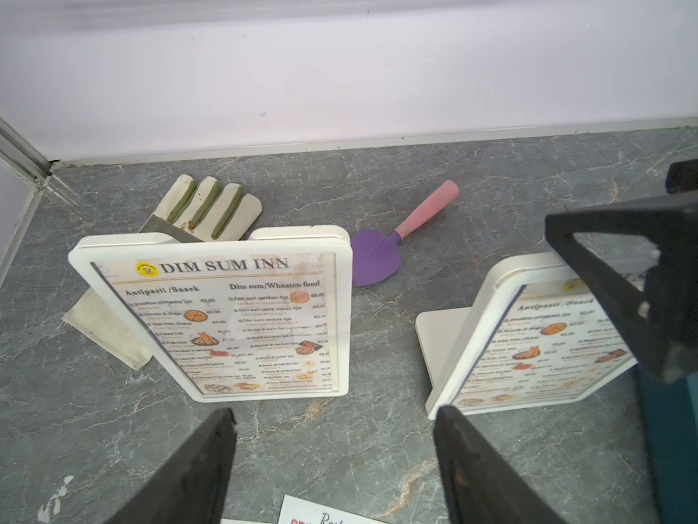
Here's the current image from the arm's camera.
the spot at (181, 407) camera distance (inches): 12.4
closest to lens, the spot at (413, 124) or the spot at (488, 486): spot at (488, 486)
the spot at (329, 470) camera range (inches): 11.8
the spot at (537, 268) camera distance (inches): 6.6
range to the spot at (166, 107) (inches): 16.8
Distance (the spot at (329, 470), the spot at (413, 124)) (inches): 18.9
viewer distance to the spot at (5, 449) (inches): 11.4
